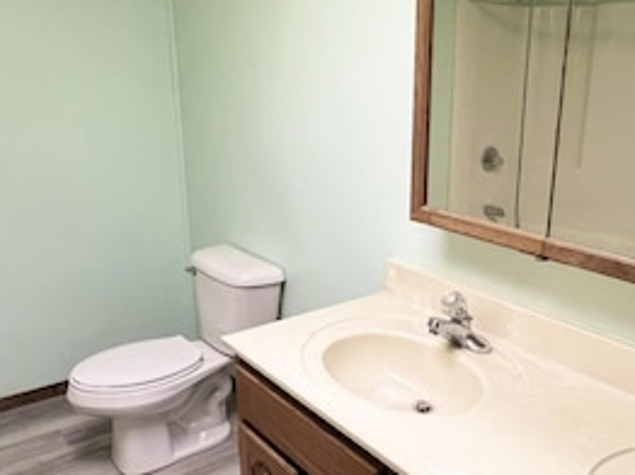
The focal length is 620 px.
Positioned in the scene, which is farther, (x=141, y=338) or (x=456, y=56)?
(x=141, y=338)

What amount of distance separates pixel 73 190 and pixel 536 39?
205 cm

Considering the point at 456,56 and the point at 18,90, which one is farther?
the point at 18,90

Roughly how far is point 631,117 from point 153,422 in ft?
6.34

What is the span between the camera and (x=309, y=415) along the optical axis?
1.27 m

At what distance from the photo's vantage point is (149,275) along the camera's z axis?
298 cm

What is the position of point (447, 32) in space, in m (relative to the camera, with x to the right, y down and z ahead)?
(0.33, -0.50, 1.50)

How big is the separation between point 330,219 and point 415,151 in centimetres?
52

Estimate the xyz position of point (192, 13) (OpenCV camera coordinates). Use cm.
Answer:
(-49, -91, 261)

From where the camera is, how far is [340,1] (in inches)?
71.8

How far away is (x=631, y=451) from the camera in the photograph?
3.26 ft

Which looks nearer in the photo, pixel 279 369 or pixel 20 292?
pixel 279 369

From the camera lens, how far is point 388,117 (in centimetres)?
172

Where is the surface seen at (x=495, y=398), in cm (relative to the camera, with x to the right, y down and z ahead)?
(37, 33, 121)

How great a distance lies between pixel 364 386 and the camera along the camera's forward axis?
1.48m

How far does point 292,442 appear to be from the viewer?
1332 millimetres

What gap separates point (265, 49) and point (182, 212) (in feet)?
3.53

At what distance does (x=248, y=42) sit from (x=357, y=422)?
1.59 metres

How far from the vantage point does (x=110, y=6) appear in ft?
8.62

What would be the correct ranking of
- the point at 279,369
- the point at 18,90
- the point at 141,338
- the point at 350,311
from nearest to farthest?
the point at 279,369
the point at 350,311
the point at 18,90
the point at 141,338

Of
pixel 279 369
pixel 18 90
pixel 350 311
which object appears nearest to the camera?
pixel 279 369

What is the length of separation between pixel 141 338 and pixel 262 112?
4.43 feet

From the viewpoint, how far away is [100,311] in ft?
9.50
